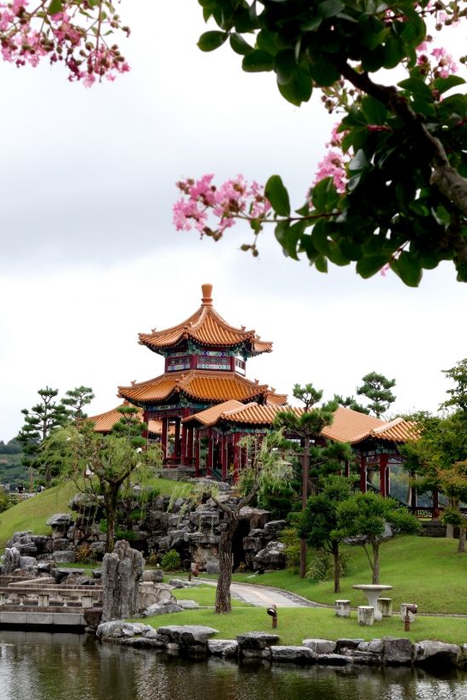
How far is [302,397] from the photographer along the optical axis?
24.6 meters

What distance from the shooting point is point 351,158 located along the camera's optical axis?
126 inches

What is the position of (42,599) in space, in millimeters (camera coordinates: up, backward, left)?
(-6936, -20722, 5321)

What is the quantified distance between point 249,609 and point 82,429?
46.6 feet

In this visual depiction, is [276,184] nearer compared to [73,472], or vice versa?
[276,184]

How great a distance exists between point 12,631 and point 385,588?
10.2 meters

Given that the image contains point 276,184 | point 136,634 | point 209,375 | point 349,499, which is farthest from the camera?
point 209,375

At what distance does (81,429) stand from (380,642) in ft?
60.4

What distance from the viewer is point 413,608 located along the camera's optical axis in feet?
54.8

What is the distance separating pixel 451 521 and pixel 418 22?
21909mm

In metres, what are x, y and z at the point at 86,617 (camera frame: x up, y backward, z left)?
(-7.05, -19.59, 3.87)

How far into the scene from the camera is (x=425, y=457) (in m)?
25.9

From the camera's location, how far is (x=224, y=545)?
18542 millimetres

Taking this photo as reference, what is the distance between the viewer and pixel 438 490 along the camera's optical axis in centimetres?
2635

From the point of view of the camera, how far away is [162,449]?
130 ft

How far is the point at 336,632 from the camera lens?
15.8 m

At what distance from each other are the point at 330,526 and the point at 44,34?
20.2 meters

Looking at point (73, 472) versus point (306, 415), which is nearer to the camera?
point (306, 415)

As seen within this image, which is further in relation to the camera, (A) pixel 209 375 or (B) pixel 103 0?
(A) pixel 209 375

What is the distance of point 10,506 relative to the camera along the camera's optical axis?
43379 mm

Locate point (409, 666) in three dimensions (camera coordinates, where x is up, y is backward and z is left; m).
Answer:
(-6.16, -14.60, -3.41)

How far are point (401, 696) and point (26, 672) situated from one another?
7.11 metres

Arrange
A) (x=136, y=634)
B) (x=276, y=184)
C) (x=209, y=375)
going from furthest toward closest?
(x=209, y=375) → (x=136, y=634) → (x=276, y=184)
